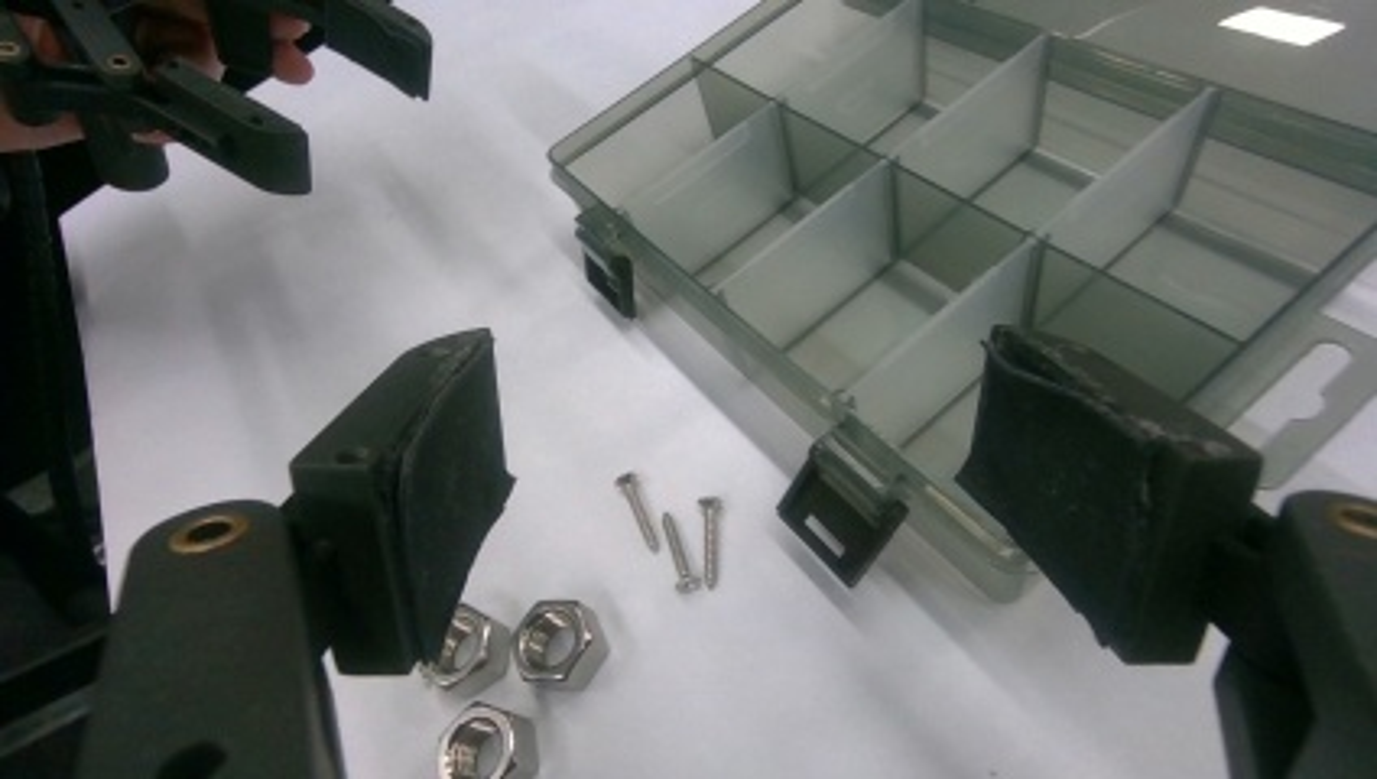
> Quick one: is the hex nut @ column 556, row 670 under 0.04 metres wide? Write 1 for yes and 0 for no.
1
